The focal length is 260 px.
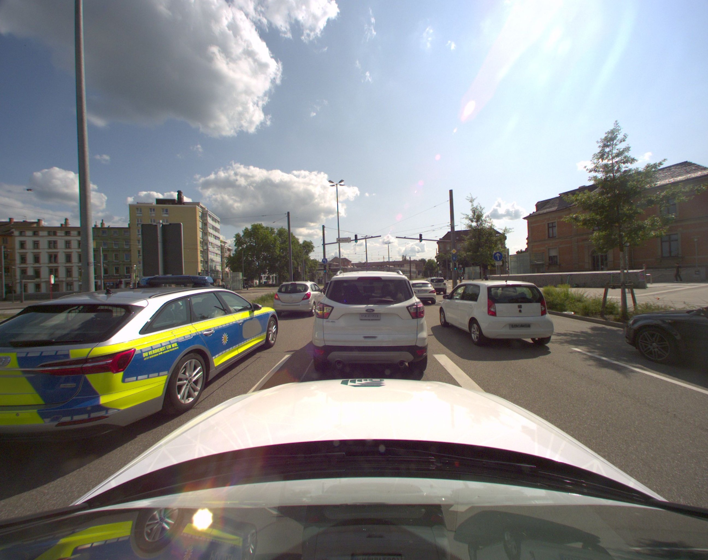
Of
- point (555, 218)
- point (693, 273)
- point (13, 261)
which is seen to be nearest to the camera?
point (693, 273)

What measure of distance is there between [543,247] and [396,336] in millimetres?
49810

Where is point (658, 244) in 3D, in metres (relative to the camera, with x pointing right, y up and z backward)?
(35.61, 3.94, -31.51)

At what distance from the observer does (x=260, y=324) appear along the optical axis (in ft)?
17.5

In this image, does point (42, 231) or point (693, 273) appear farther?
point (42, 231)

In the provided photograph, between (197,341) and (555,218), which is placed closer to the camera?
(197,341)

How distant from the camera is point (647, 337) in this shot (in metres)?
4.87

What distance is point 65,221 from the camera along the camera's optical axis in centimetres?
6960

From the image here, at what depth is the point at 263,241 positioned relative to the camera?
249ft

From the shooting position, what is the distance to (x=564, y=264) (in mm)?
40576

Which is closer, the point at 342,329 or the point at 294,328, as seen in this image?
the point at 342,329

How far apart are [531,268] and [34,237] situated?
346 ft

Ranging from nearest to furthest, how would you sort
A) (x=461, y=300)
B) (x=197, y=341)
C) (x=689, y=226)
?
1. (x=197, y=341)
2. (x=461, y=300)
3. (x=689, y=226)

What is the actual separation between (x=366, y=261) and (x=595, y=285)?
5750 cm

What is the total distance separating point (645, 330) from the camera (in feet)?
15.5

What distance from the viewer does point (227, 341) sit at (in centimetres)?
406

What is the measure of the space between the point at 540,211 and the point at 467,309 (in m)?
47.8

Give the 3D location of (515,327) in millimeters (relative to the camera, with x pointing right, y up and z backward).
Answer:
(3290, -1016, -5551)

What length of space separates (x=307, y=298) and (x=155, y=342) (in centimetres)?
804

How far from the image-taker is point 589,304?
9.42 m

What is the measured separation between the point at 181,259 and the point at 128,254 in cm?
8022

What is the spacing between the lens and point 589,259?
121 ft

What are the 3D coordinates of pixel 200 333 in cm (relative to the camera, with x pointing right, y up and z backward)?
(-213, -73, -357)
